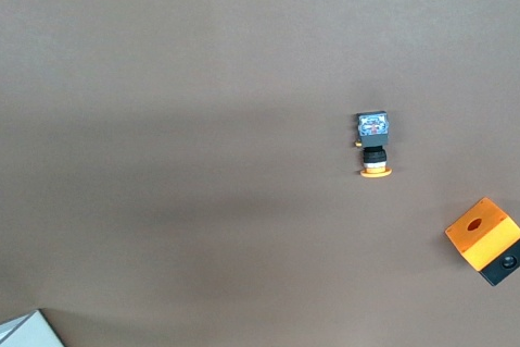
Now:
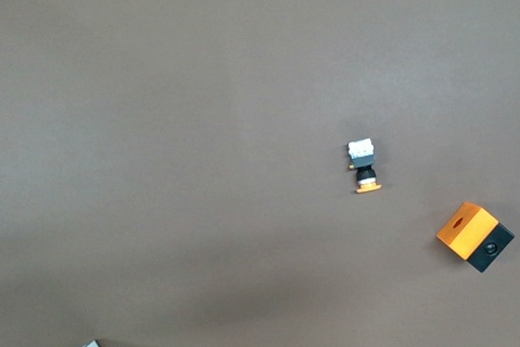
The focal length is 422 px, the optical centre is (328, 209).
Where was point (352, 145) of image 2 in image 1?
[363, 119]
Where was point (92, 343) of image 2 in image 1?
[36, 312]
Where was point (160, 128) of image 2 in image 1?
[117, 67]
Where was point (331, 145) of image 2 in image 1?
[336, 111]
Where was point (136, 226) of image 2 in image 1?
[87, 186]
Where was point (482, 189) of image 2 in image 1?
[507, 185]
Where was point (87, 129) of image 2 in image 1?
[18, 57]
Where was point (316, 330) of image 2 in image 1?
[295, 318]
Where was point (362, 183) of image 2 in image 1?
[369, 166]
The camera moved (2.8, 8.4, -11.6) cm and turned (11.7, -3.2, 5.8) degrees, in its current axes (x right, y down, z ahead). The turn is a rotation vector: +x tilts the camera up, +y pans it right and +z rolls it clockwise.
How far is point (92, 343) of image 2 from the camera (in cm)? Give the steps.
Match in image 1: (36, 312)
Lens distortion: small
With the camera's turn undone = (36, 312) rotated by (-11.7, 3.2, -5.8) degrees = (65, 434)
Disparity in y = 434 - 343 = 91 px
Pixels from centre = 434 - 209 = 225 px
Depth = (focal length * move down - pixels from centre * move ahead) / disparity = (422 * 8.4 - 225 * (-11.6)) / 91 = (3544.8 - (-2610)) / 91 = 6154.8 / 91 = 67.6 cm
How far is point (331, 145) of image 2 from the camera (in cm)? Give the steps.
Match in image 1: (336, 111)
Lens distortion: small
With the camera's turn undone = (336, 111) rotated by (-11.7, 3.2, -5.8) degrees = (354, 197)
Disparity in y = 197 - 145 = 52 px
Pixels from centre = 197 - 209 = -12 px
Depth = (focal length * move down - pixels from centre * move ahead) / disparity = (422 * 8.4 - (-12) * (-11.6)) / 52 = (3544.8 - 139.2) / 52 = 3405.6 / 52 = 65.5 cm
